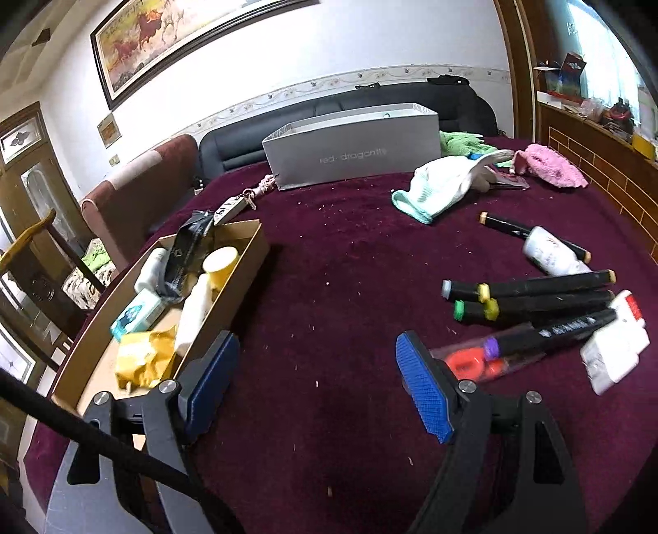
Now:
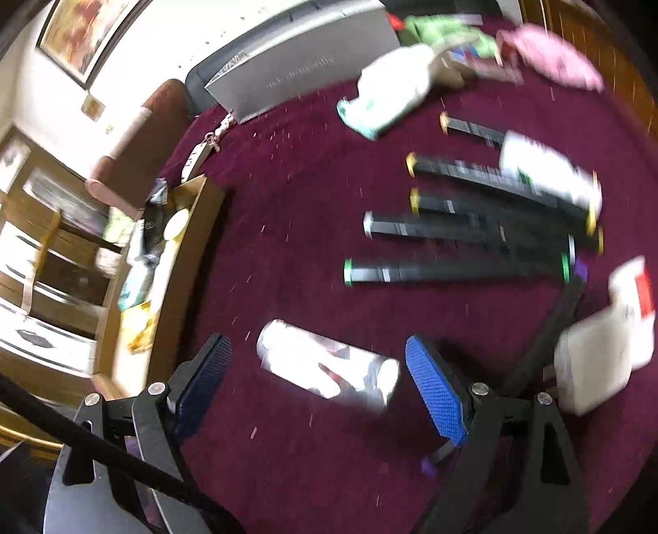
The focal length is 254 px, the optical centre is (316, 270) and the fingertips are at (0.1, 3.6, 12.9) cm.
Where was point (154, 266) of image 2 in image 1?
[171, 298]
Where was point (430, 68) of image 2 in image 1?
[472, 172]
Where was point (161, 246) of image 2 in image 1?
[186, 278]
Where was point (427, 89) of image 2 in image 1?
[466, 188]
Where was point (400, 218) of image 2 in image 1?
[476, 284]
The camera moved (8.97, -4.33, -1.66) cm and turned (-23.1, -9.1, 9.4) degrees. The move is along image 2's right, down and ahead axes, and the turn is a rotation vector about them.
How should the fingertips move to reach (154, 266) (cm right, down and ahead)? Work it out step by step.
Match in image 1: (171, 298)
Lens distortion: too large to triangulate
Depth ≈ 28.3 cm
Right of the camera ≈ -21.0 cm
Down from the camera ≈ -0.4 cm
From the fingertips = (right, down, depth) - fingertips = (-21.0, -0.4, 28.3) - (0.1, 3.6, 12.9) = (-21.1, -4.0, 15.4) cm
Would the fingertips close on that exact spot? no
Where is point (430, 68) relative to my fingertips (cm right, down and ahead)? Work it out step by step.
Match in image 1: (472, 172)
Lens distortion: too large to triangulate
Depth ≈ 16.6 cm
Right of the camera ≈ 10.9 cm
Down from the camera ≈ -19.3 cm
From the fingertips = (right, down, depth) - fingertips = (10.9, -19.3, 16.6) - (0.1, 3.6, 12.9) = (10.8, -22.9, 3.7) cm
Would the fingertips close on that exact spot? no
